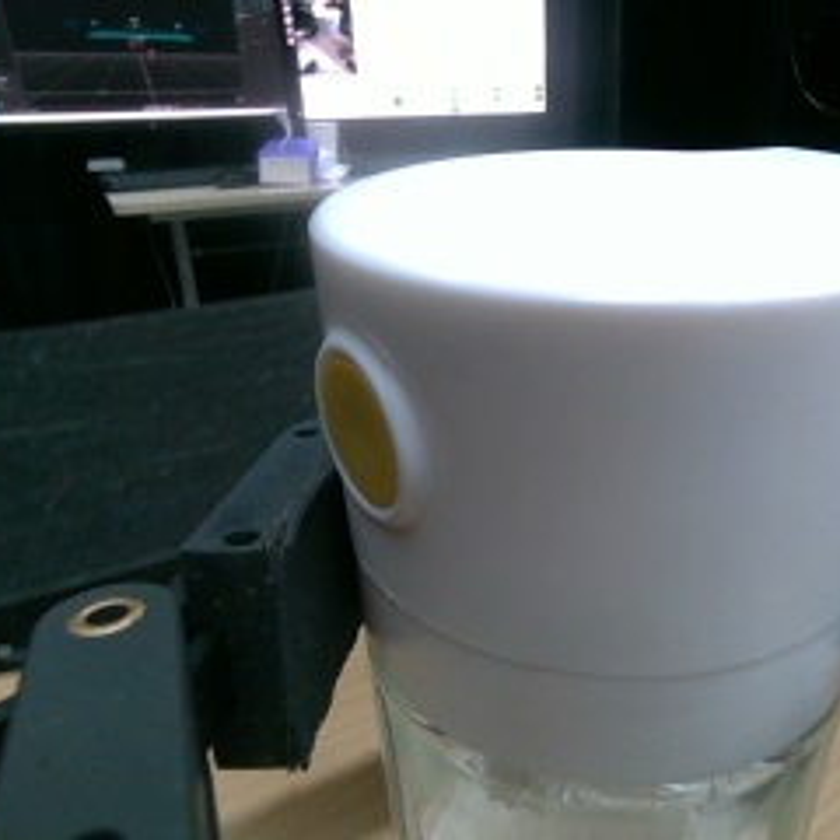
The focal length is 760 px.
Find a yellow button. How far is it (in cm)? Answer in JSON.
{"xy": [358, 428], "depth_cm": 5.9}
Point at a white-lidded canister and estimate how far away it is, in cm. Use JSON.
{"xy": [631, 323], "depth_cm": 4.6}
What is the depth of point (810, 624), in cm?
6.2
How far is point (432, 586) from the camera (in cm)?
6.1
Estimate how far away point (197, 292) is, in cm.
182.3
